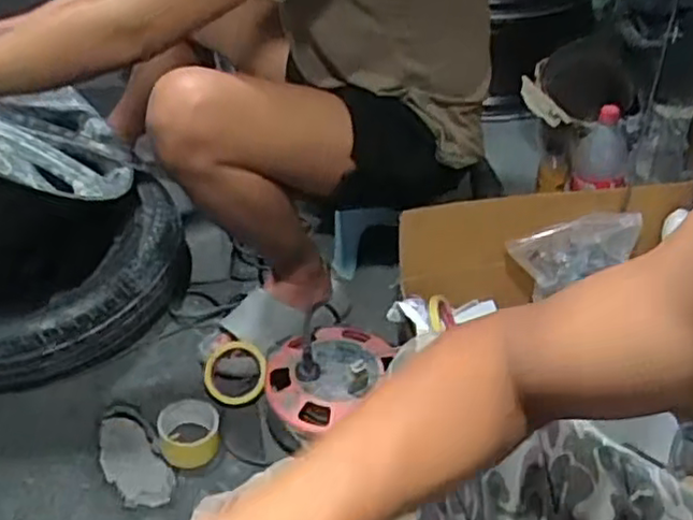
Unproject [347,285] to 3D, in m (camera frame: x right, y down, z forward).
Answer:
(0.002, 0.048, 1.379)

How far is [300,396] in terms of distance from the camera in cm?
101.2

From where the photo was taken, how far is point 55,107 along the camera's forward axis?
129.7 centimetres

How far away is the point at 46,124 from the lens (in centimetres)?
124.1

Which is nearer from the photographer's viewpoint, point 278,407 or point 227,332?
point 278,407

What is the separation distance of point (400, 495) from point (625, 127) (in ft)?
2.89

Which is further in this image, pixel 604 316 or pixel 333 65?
pixel 333 65

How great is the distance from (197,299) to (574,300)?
1.01m

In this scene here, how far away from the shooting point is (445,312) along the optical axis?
1126 millimetres

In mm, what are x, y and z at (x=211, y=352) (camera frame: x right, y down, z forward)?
(-214, 147, 1168)

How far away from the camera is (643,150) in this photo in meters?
1.08

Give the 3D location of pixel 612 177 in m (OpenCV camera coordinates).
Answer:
(0.437, -0.135, 1.186)

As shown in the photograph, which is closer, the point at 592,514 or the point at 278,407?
the point at 592,514

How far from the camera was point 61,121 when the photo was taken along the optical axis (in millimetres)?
1286

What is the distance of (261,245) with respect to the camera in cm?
107.5

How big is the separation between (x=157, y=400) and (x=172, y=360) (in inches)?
2.77

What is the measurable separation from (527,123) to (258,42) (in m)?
0.71

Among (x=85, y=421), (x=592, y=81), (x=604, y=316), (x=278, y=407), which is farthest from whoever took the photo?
(x=592, y=81)

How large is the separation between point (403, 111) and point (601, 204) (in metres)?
0.32

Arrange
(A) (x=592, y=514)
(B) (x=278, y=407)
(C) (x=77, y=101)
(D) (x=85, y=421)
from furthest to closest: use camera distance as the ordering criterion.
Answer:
(C) (x=77, y=101)
(D) (x=85, y=421)
(B) (x=278, y=407)
(A) (x=592, y=514)

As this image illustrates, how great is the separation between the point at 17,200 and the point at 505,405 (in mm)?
1016

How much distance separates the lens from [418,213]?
3.407ft

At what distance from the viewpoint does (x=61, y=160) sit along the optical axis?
113.8 centimetres
